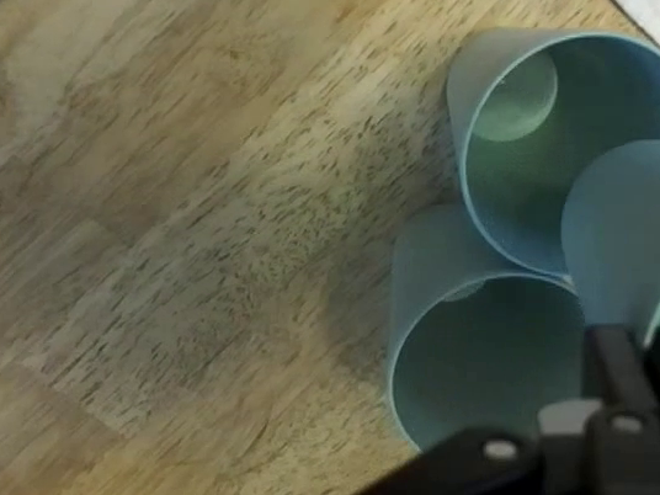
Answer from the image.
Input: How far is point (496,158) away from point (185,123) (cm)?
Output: 14.2 cm.
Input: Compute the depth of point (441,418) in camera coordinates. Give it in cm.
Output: 33.6 cm.
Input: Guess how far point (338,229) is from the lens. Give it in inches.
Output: 17.7 in.
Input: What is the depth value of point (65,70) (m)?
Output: 0.417 m.
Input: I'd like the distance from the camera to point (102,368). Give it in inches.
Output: 18.6 in.
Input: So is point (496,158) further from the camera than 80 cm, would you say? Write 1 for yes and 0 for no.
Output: 0
